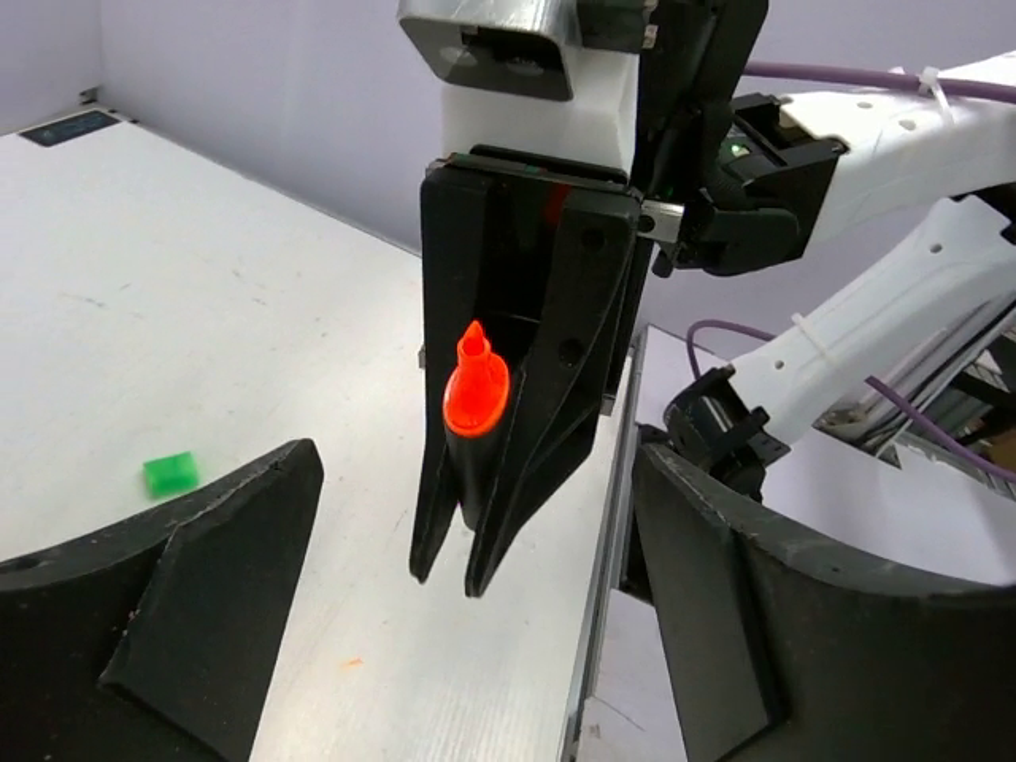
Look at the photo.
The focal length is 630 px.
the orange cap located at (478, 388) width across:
0.6 in
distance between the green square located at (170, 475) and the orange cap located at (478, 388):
13.6 in
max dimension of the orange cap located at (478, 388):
1.0 in
